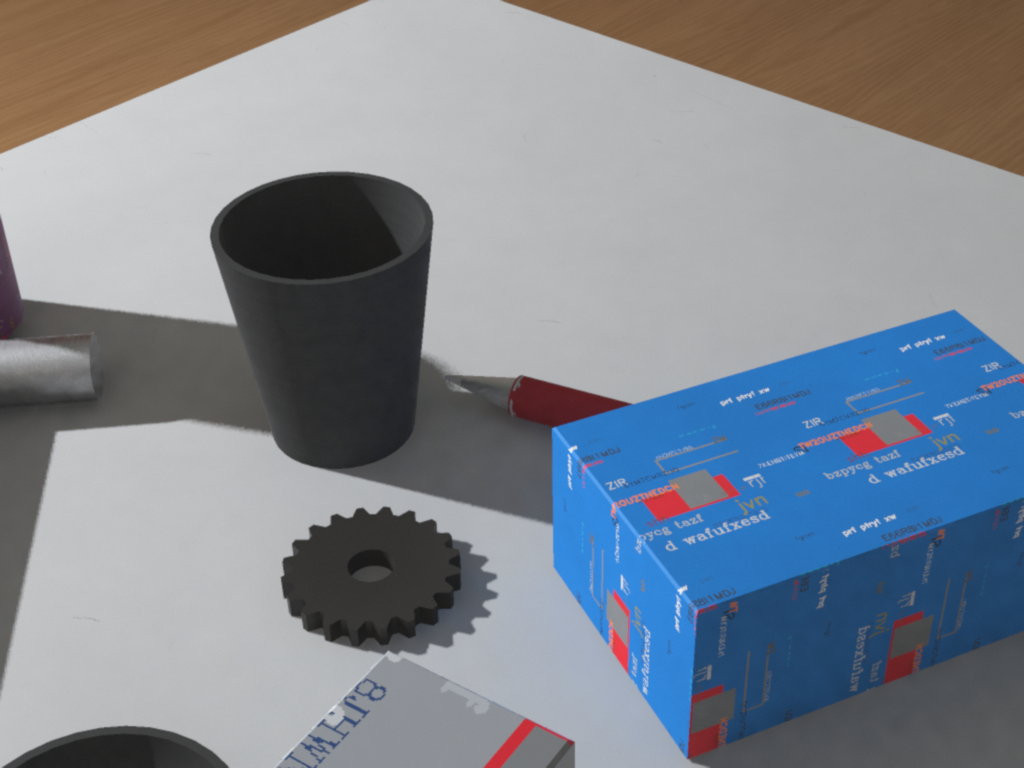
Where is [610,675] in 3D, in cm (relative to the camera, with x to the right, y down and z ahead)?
(3.1, 9.3, 49.4)

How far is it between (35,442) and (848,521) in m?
0.318

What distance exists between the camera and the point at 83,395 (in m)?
0.608

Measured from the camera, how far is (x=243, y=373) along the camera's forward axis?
632 millimetres

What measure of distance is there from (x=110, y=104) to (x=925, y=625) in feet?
7.890

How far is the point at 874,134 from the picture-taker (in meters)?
0.790

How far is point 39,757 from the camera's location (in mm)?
445

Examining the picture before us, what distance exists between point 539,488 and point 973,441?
160mm

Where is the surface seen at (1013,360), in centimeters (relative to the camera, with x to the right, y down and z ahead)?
(16.9, -0.8, 52.1)

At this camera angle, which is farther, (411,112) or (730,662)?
(411,112)

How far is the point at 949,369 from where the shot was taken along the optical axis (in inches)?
20.40

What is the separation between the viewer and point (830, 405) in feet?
1.652

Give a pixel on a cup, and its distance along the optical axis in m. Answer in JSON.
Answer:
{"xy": [332, 329], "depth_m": 0.533}

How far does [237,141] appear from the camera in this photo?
0.799m

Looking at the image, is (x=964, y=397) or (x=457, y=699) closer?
(x=457, y=699)

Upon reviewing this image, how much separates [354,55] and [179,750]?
0.526 meters

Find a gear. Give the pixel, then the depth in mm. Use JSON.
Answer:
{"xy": [381, 601], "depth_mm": 512}

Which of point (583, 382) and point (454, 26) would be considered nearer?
point (583, 382)

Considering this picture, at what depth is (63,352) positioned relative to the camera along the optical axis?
1.979 ft
